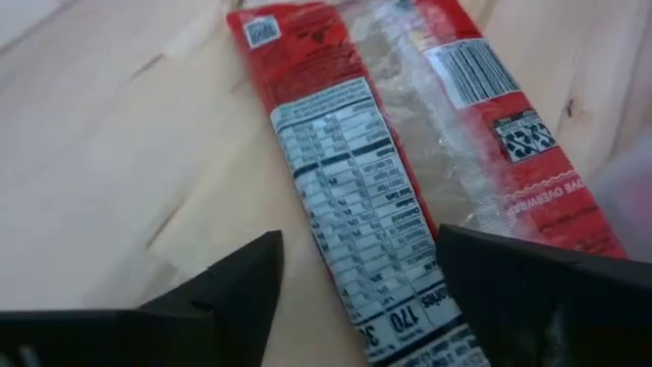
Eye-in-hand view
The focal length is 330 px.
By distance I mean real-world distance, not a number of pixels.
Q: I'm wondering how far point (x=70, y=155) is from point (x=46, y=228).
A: 2.3 centimetres
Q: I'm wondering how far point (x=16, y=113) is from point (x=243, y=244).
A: 8.4 centimetres
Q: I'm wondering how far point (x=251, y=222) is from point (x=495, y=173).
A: 7.9 centimetres
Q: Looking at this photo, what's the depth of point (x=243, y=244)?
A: 10.0 centimetres
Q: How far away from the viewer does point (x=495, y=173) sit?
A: 10.6 centimetres
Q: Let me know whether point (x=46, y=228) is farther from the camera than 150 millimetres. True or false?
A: false
